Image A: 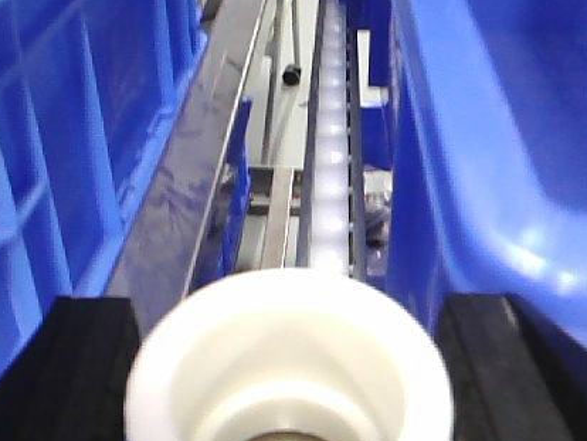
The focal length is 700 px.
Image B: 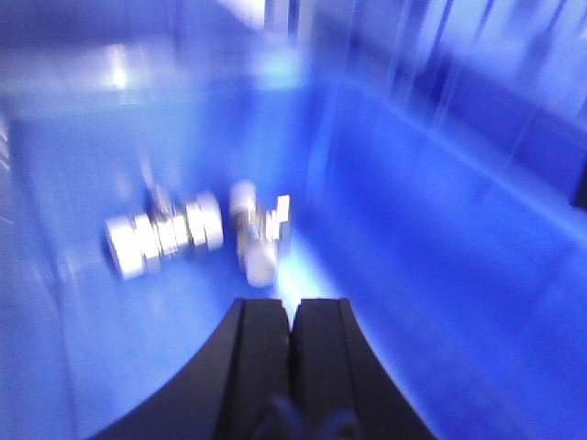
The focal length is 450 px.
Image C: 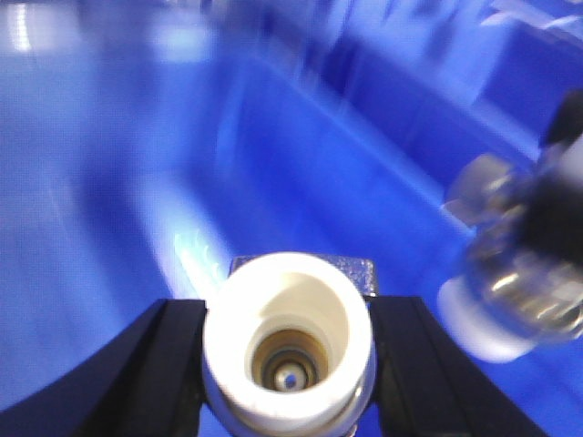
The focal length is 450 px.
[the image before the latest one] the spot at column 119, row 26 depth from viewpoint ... 689mm.
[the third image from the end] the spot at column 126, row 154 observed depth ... 384mm.
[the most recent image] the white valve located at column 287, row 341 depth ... 105mm.
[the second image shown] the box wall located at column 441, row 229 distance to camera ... 361mm.
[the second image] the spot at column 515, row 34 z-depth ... 594mm.
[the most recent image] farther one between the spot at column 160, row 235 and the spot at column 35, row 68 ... The spot at column 160, row 235.
